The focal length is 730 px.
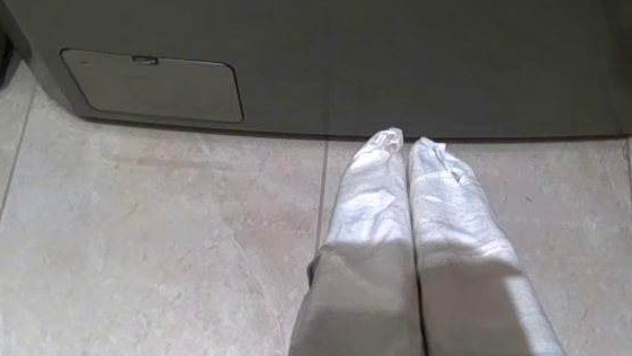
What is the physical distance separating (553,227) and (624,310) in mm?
110

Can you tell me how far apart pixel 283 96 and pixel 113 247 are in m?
0.239

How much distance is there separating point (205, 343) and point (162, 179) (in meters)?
0.185

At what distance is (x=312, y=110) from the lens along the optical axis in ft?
2.501

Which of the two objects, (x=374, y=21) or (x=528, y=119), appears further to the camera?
(x=528, y=119)

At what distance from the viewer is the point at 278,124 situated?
79.0 cm

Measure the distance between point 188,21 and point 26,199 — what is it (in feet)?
0.988

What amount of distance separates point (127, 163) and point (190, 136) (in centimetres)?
7.4

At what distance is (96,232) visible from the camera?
785 mm

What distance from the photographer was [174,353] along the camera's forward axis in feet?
2.410

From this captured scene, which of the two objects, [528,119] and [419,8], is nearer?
[419,8]

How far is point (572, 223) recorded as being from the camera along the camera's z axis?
0.780m

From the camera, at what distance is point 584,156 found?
810 mm

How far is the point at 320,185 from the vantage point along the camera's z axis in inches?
31.59

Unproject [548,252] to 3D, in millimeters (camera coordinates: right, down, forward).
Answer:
(242, 78, 767)

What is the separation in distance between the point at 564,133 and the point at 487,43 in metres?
0.200

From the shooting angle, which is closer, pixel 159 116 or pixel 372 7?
pixel 372 7

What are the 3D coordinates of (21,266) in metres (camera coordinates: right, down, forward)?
(-0.304, 0.092, 0.771)

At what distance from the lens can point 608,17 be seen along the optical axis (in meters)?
0.610

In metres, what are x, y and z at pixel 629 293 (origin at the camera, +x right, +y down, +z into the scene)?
(0.321, 0.118, 0.747)

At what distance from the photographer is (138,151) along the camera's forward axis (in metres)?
0.822
